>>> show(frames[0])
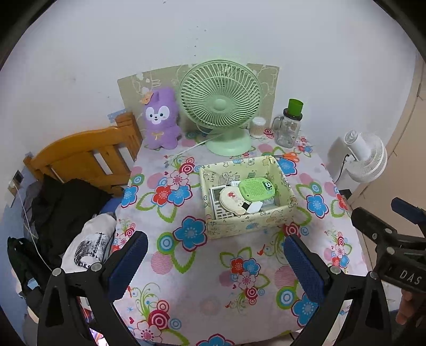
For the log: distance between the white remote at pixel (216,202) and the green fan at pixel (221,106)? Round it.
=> 24cm
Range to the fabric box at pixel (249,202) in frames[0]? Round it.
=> 39cm
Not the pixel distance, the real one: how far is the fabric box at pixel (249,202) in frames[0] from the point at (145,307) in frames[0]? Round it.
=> 36cm
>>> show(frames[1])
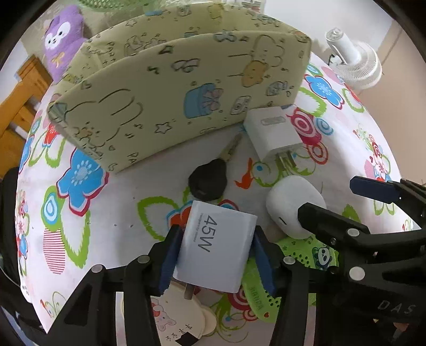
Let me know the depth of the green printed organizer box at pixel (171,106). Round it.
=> 10cm
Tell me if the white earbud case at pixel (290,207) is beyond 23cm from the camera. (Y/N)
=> N
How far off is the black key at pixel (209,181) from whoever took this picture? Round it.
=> 14cm
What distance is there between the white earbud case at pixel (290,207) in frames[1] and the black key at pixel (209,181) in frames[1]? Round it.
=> 7cm
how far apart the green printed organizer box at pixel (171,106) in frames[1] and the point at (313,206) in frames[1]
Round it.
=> 11cm
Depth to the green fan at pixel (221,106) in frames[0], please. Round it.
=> 37cm
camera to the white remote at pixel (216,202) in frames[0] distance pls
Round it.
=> 41cm
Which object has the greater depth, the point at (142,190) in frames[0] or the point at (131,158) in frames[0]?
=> the point at (131,158) in frames[0]
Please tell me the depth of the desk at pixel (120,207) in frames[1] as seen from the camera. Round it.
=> 13cm
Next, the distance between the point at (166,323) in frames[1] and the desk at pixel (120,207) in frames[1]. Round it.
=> 11cm
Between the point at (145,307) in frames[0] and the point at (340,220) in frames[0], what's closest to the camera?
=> the point at (145,307) in frames[0]
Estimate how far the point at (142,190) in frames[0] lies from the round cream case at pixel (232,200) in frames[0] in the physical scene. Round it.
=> 28cm
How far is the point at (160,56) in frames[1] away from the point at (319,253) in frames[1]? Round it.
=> 18cm
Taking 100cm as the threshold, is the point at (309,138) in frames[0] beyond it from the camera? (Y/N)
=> N
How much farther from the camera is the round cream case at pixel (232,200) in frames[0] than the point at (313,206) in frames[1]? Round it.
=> 29cm
